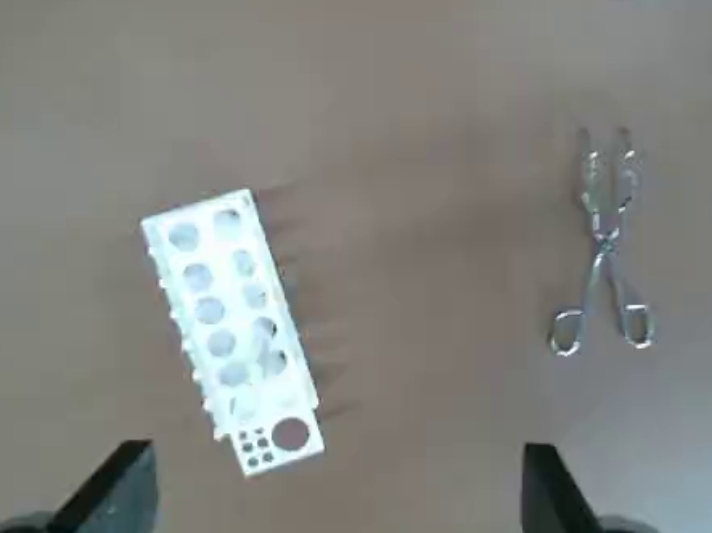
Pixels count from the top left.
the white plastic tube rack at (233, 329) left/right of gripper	Left
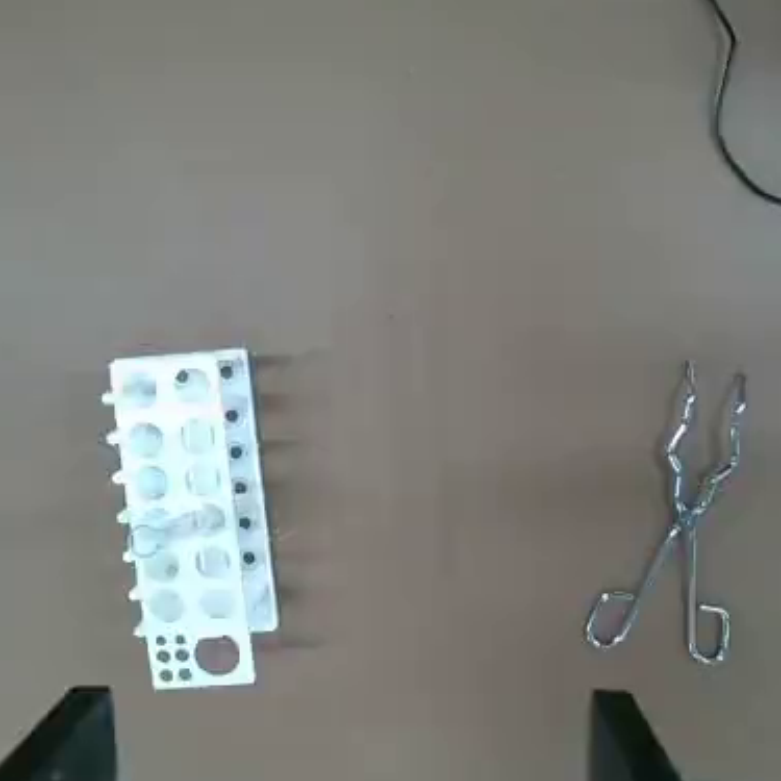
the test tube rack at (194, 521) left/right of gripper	Left
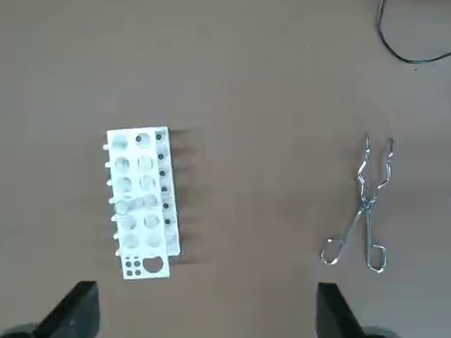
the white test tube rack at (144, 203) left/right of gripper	Left
